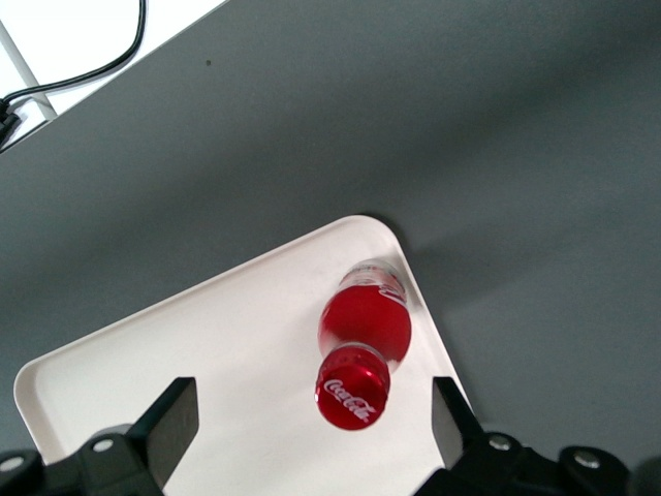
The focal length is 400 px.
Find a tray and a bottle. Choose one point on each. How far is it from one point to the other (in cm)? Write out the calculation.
Tray: pixel (240, 331), depth ≈ 33.5 cm
Bottle: pixel (358, 395), depth ≈ 14.3 cm
Offset in the image plane ≈ 9.0 cm
Depth offset = 33.5 - 14.3 = 19.2 cm
Distance = √(offset in the image plane² + depth offset²) = √(9.0² + 19.2²) = 21.2 cm
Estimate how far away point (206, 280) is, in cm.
33.5
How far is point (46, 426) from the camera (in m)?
0.366
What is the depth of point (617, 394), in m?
0.309
